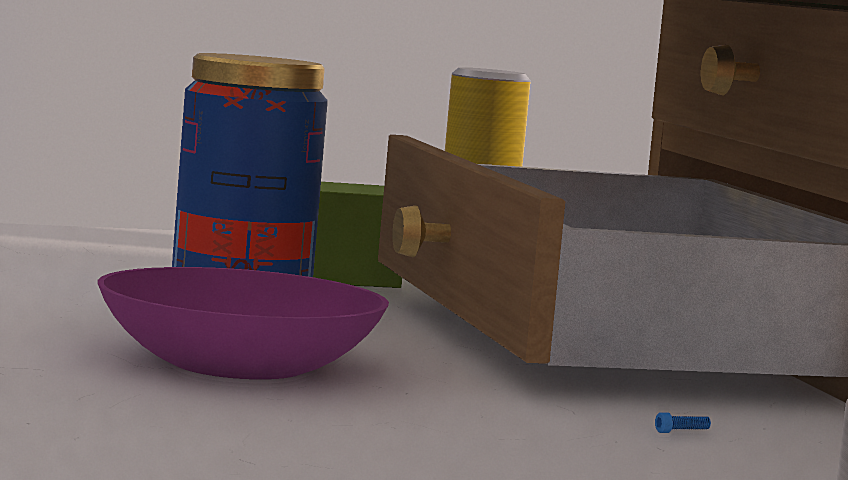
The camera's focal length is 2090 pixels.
Operator: Which one's nearer, the bolt at (680, 422) or the jar at (250, 164)?
Robot: The bolt.
Operator: How much distance separates the camera from the point at (132, 442) (inches)?
Robot: Roughly 32.8 in.
Operator: How far off is the jar at (250, 164) from the bolt at (680, 422) (inches)?
Robot: Roughly 12.5 in.
